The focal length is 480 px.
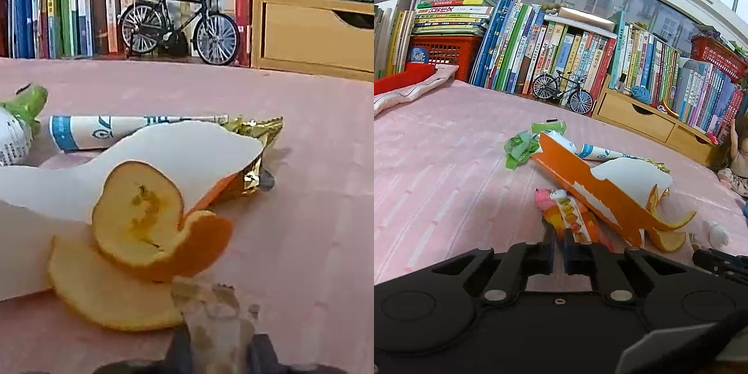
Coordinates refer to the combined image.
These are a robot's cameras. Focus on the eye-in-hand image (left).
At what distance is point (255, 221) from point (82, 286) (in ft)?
0.345

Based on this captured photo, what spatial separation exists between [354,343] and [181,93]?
1.114ft

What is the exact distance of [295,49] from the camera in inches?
21.82

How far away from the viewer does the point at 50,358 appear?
179 mm

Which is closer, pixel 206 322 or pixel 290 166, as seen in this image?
pixel 206 322

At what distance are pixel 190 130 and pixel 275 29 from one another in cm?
33.8

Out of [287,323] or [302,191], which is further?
[302,191]

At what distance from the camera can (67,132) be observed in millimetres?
317

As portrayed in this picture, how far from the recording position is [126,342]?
0.612ft

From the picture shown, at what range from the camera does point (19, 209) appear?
19.7 centimetres

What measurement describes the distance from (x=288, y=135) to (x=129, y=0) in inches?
14.94

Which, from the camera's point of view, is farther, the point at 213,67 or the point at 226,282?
the point at 213,67

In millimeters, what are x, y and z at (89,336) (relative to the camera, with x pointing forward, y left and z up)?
(189, 41, -60)

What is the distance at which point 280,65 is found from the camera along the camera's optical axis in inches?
22.33

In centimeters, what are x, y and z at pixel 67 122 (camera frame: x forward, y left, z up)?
(31.4, 7.9, 4.3)

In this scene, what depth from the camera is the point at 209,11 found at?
588mm

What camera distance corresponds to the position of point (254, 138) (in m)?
0.266

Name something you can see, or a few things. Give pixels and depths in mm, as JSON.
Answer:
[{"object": "model bicycle", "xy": [178, 23], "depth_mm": 619}]
